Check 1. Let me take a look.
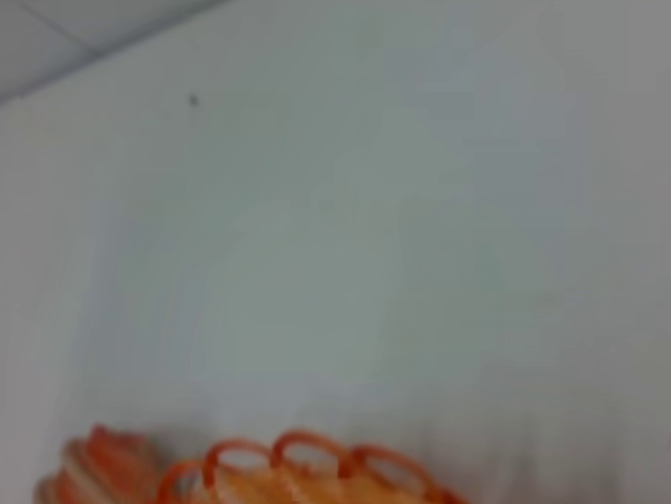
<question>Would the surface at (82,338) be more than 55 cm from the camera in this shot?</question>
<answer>No</answer>
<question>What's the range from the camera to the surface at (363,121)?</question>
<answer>35.1 cm</answer>
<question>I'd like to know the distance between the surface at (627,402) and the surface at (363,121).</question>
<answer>16.1 cm</answer>
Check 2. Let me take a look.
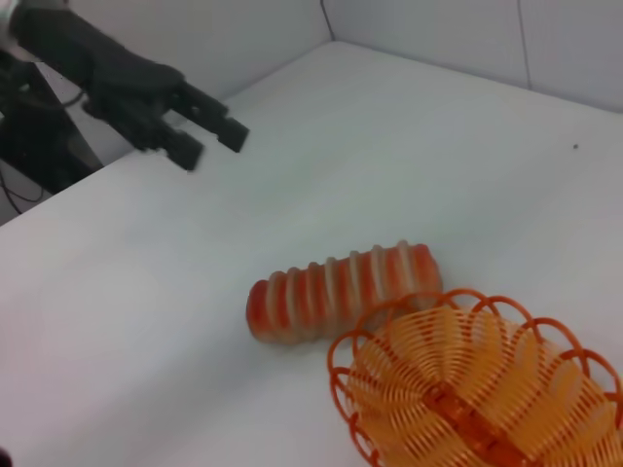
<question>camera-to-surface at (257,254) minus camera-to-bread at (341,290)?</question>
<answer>13.0 cm</answer>
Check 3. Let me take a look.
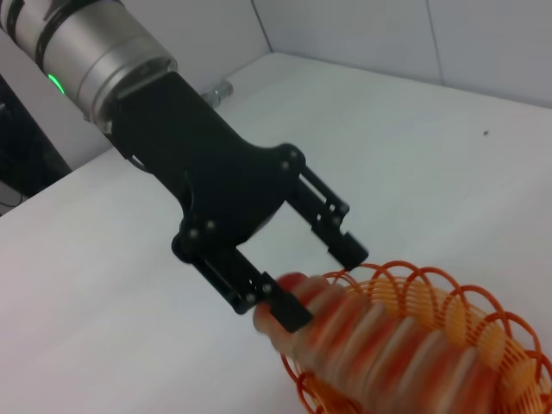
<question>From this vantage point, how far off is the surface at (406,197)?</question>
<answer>48.0 cm</answer>
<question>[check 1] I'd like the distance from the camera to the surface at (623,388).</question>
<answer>24.2 cm</answer>
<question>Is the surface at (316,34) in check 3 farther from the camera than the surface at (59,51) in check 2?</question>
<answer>Yes</answer>
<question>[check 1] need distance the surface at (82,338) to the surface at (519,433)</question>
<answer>25.1 cm</answer>
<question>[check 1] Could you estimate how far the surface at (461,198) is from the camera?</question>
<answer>30.2 cm</answer>
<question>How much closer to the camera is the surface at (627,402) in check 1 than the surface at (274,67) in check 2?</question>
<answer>66.6 cm</answer>
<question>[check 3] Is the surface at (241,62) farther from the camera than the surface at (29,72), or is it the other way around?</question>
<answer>The surface at (241,62)</answer>
